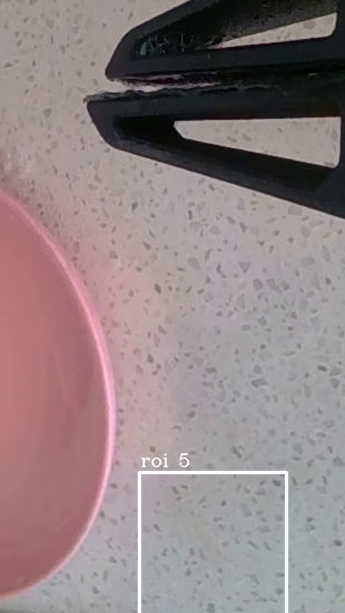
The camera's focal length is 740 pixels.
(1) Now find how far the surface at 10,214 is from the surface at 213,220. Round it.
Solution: Around 0.09 metres.
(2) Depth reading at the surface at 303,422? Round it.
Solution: The depth is 0.29 metres.
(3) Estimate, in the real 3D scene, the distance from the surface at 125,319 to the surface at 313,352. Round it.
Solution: 0.08 metres
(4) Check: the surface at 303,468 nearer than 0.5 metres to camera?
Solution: yes
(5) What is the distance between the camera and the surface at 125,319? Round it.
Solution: That's 0.31 metres.
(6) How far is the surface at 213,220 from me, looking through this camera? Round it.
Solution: It's roughly 0.28 metres from the lens.
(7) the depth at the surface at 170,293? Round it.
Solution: I'd say 0.30 metres.
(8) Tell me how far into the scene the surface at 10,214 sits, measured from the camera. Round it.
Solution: Maybe 0.31 metres.
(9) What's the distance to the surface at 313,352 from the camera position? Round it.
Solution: 0.28 metres from the camera.
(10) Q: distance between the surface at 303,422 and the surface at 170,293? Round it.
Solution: It comes to 0.07 metres.
